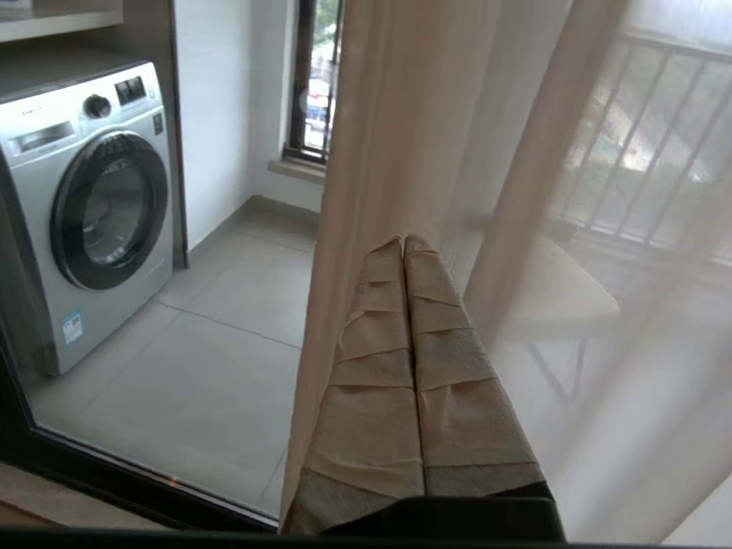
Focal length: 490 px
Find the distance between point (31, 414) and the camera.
I'd say 1.26 metres.
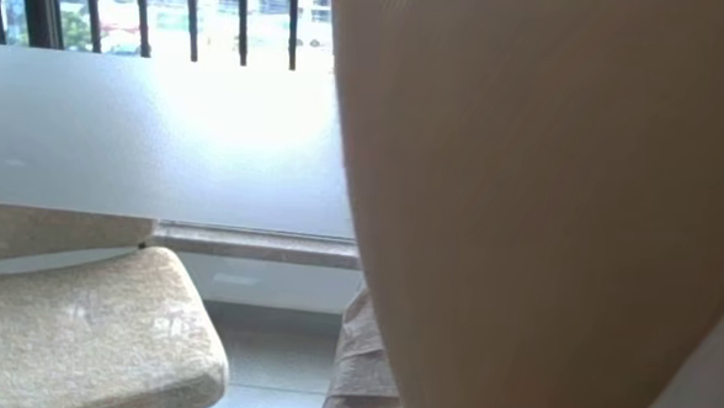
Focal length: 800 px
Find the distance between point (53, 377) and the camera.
I'd say 1.45 metres.
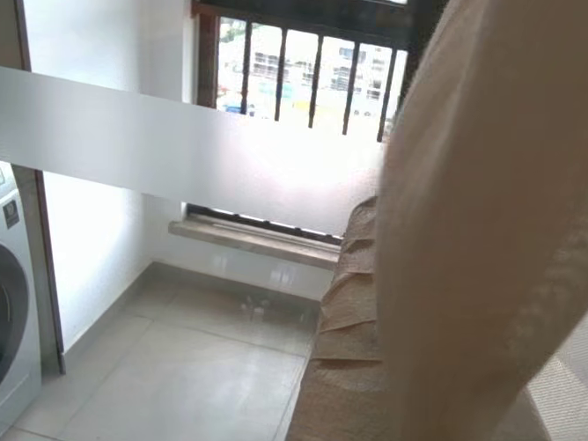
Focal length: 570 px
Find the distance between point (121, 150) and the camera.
I'd say 0.42 metres.
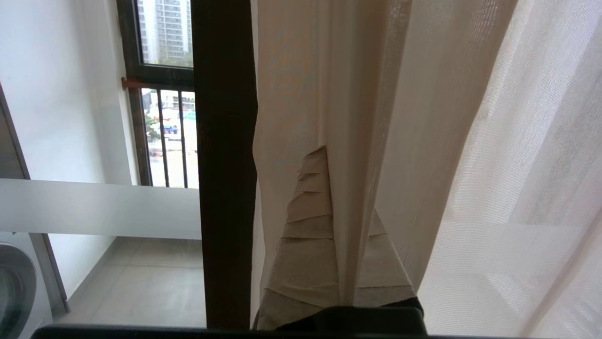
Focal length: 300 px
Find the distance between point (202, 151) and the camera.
I'd say 0.28 metres.
